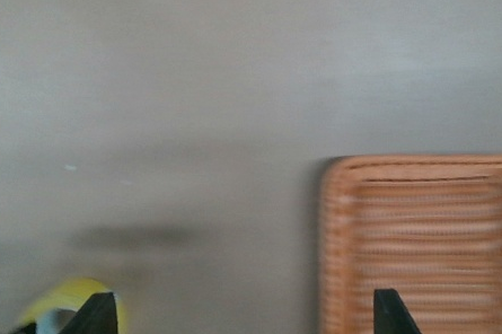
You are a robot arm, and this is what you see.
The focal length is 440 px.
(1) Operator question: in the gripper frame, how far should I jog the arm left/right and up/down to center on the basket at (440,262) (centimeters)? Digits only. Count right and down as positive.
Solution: [20.8, 12.4]
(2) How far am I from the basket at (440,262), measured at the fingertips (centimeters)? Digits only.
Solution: 41.0
